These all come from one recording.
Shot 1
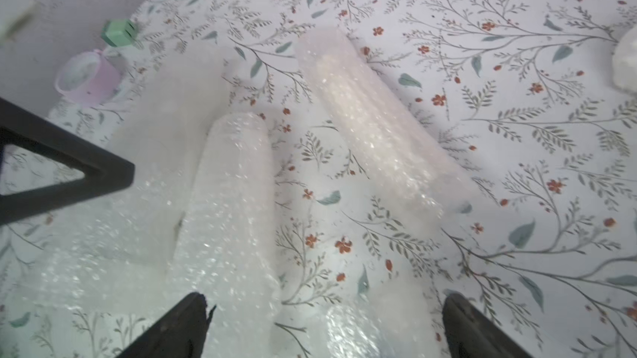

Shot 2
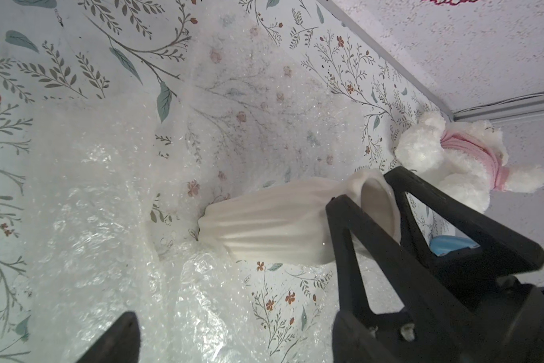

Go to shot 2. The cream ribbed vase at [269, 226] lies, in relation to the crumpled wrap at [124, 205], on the right side of it in the image.
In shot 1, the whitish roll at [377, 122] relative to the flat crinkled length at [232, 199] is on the right.
